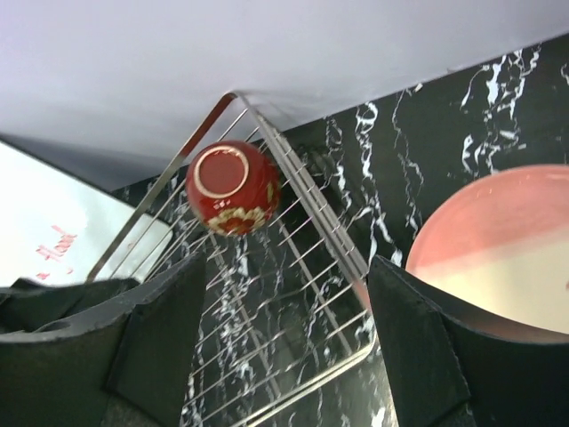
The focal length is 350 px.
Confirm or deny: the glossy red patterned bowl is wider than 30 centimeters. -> No.
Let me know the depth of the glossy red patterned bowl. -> 37.0 centimeters.
